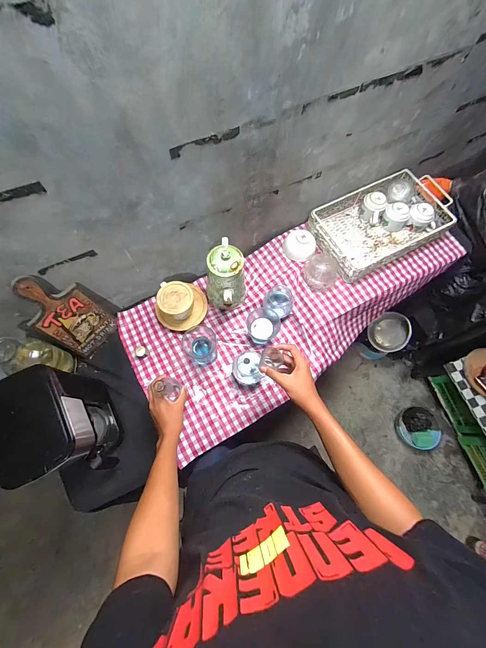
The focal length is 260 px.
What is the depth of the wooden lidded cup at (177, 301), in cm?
77.7
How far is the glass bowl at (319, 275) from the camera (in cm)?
83.6
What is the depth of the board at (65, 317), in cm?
68.1
